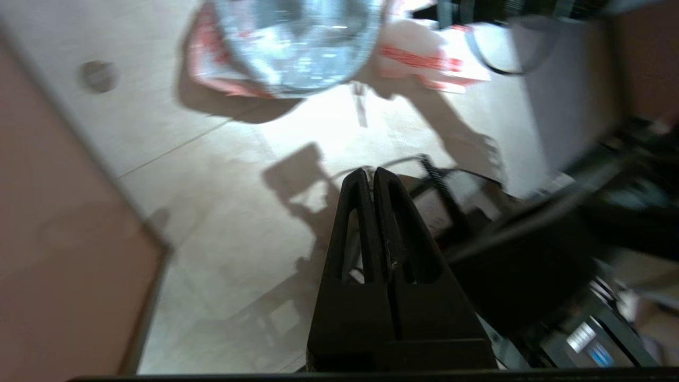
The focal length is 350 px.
Q: What's the range from the camera to the surface at x=43, y=311 (cm)? No need to be exact. Just the number.
A: 30
Q: From the camera, how far is the surface at x=547, y=299 (cm)? No need to be exact. Just the number.
A: 36
Q: Taking depth into account, what's the distance between the surface at x=547, y=299 and the surface at x=326, y=164 (cm)? No need to be exact. Just the number.
A: 60
Q: How much depth separates the surface at x=29, y=239 from the surface at x=285, y=218 (cm)? No need to be exact. Just the number.
A: 52
